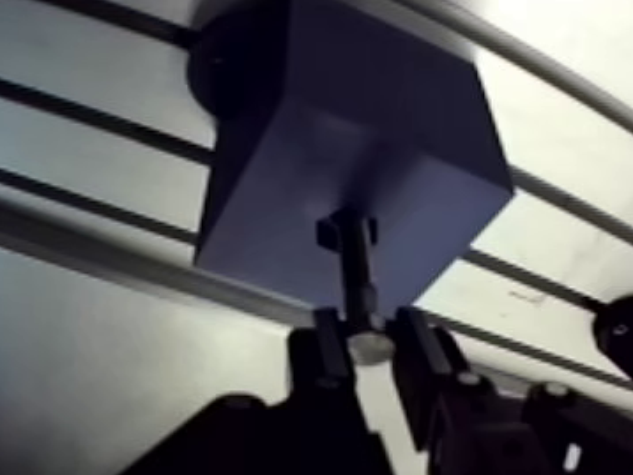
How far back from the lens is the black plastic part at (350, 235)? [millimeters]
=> 194
